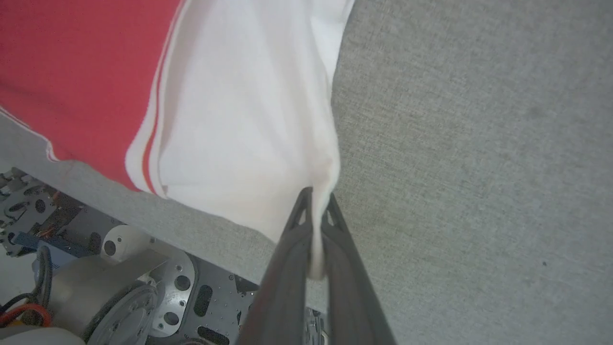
Camera distance of the surface at (x=214, y=157), in millimeters? A rough figure will do. Digits only. -> 119
I want to know how far the surface at (x=518, y=97) is from the surface at (x=231, y=45). Give it in millimeters. A rough figure will do. Digits only. -> 141
depth from camera for the surface at (x=485, y=26)
Give it in millimeters. A rough figure will do. Digits only. -> 110
Depth to the surface at (x=536, y=45), please. Give it in millimeters. A rough figure will do. Digits only. -> 111
